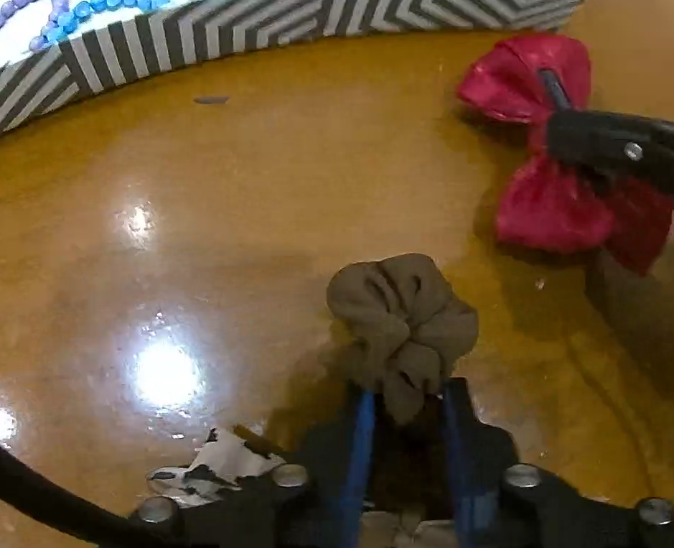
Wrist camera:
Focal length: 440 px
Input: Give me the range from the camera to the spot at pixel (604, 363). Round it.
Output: It's 15 centimeters away.
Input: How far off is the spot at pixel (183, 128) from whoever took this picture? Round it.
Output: Somewhere near 16 centimeters.
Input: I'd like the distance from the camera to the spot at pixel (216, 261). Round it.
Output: Around 14 centimeters.
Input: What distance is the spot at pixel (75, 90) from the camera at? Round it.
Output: Close to 15 centimeters.
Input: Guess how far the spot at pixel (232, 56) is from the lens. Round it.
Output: Looks like 17 centimeters.
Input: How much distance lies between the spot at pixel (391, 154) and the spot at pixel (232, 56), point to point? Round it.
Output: Around 8 centimeters.
